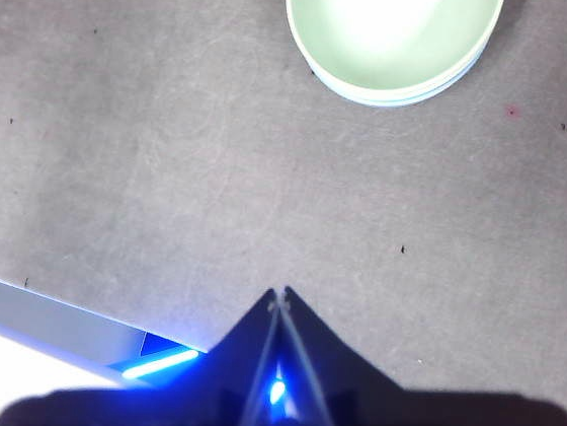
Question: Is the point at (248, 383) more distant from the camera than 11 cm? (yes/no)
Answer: no

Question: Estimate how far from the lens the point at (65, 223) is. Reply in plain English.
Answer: It's roughly 43.1 cm from the lens.

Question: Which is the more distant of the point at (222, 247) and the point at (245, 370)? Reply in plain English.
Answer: the point at (222, 247)

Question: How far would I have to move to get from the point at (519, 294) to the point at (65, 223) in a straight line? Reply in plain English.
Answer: Somewhere around 39.6 cm.

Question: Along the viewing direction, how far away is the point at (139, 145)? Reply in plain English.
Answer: Close to 41.9 cm.

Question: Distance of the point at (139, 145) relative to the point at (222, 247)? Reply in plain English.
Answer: Around 12.4 cm, point to point.

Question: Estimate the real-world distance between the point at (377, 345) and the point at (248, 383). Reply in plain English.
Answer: Best guess: 30.5 cm.

